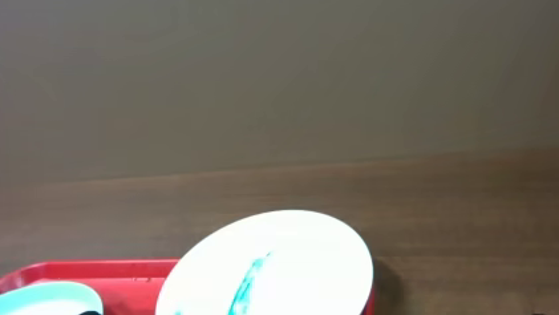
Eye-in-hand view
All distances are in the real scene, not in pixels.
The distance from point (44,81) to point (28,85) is three centimetres.
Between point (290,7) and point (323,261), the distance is thirty-four centimetres.
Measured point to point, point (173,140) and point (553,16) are fifty-five centimetres apart.
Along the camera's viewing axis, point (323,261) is thirty-nine centimetres out.
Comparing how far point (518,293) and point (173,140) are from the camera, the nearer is point (518,293).
